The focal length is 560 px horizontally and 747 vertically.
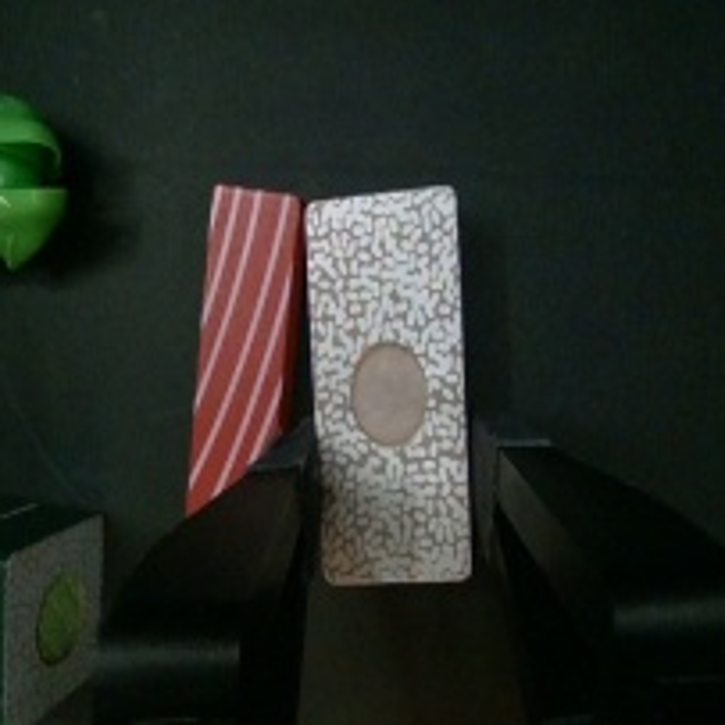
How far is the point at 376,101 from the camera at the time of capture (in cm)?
15.8

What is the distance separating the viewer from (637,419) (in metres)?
0.146

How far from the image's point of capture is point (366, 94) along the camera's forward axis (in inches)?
6.24

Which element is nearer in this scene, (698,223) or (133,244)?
(698,223)

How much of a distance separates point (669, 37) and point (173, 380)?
0.154 m

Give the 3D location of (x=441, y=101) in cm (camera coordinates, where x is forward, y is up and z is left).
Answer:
(15.5, 5.4, -2.2)

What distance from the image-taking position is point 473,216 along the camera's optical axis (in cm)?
15.4

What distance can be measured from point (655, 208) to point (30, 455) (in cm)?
19.5

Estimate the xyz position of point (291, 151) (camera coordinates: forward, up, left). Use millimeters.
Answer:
(163, 46, 21)

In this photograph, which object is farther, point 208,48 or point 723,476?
point 208,48

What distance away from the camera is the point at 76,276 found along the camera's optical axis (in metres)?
0.177

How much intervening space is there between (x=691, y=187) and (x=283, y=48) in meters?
0.114

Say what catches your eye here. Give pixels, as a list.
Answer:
- red-striped packet [244, 348]
- rice packet [391, 383]

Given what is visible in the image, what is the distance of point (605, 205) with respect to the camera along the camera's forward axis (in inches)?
5.79

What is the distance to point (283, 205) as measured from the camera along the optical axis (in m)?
0.139

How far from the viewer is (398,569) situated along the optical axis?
0.128 meters
